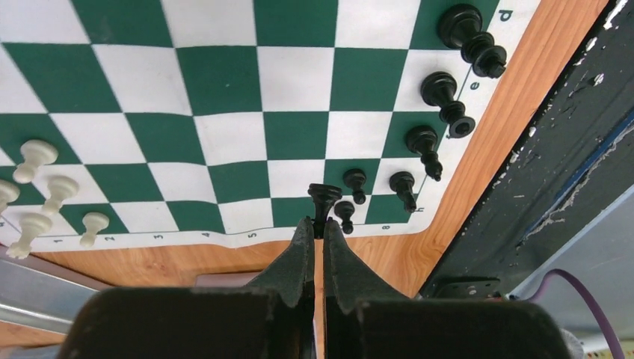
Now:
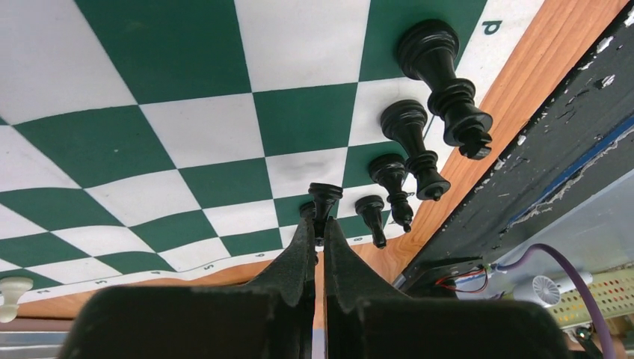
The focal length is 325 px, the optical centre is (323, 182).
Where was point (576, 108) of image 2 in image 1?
[575, 103]
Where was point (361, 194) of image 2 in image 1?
[396, 169]
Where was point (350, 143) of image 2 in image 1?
[395, 109]
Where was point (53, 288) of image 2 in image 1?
[119, 235]
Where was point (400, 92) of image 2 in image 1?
[437, 63]
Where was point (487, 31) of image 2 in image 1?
[502, 18]
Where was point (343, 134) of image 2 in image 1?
[391, 98]
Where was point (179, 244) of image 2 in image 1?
[238, 198]
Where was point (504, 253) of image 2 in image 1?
[521, 279]
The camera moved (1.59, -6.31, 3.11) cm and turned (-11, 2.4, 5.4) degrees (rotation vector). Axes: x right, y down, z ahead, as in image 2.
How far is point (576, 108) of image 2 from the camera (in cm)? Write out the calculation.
In image 1: (575, 103)
Lens distortion: small
Corrected for the turn = (575, 103) rotated by (11, -2.4, -5.4) degrees = (560, 12)
Disparity in y = 12 - 108 = -96 px
Pixels from centre = 12 - 182 = -170 px
Depth = (focal length * move down - pixels from centre * move ahead) / disparity = (325 * (-6.31) - (-170) * 3.11) / (-96) = (-2050.75 - (-528.7)) / (-96) = -1522.05 / (-96) = 15.9 cm
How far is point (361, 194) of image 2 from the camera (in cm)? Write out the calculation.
In image 1: (396, 169)
Lens distortion: small
Corrected for the turn = (396, 169) rotated by (11, -2.4, -5.4) degrees = (379, 99)
Disparity in y = 99 - 194 = -95 px
Pixels from centre = 99 - 182 = -83 px
Depth = (focal length * move down - pixels from centre * move ahead) / disparity = (325 * (-6.31) - (-83) * 3.11) / (-95) = (-2050.75 - (-258.13)) / (-95) = -1792.62 / (-95) = 18.9 cm
